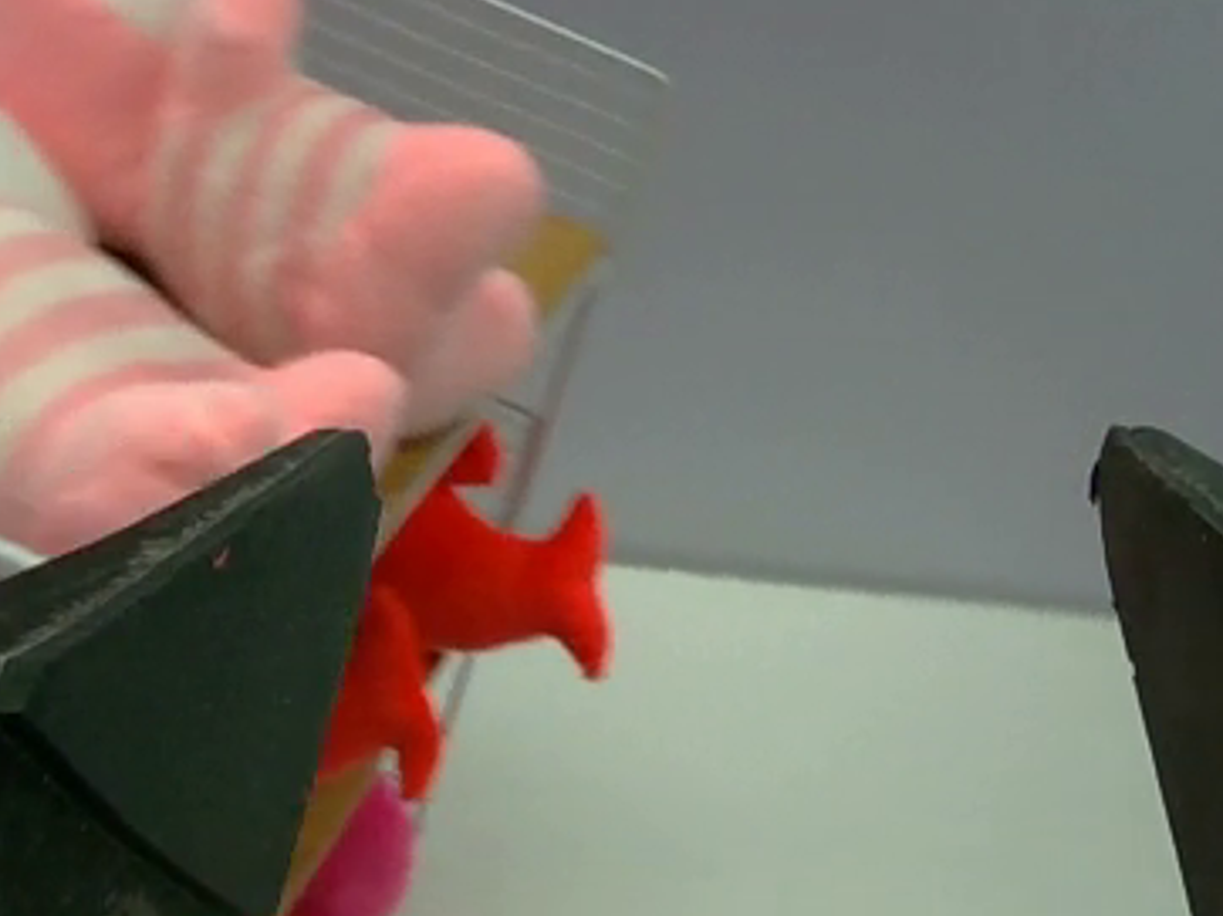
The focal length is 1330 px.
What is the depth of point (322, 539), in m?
0.13
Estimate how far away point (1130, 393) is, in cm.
97.3
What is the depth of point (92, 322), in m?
0.24
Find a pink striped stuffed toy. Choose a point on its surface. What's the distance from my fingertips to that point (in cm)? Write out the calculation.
Where the fingertips would meet: pixel (734, 447), depth ≈ 14.9 cm
Pink striped stuffed toy: pixel (309, 224), depth ≈ 30.1 cm
Ahead = object depth - fingertip depth = 30.1 - 14.9 = 15.2 cm
Right of the fingertips ≈ -10.3 cm
Down from the fingertips ≈ -3.4 cm
Total distance = √(ahead² + right² + down²) = √(15.2² + (-10.3)² + (-3.4)²) = 18.7 cm
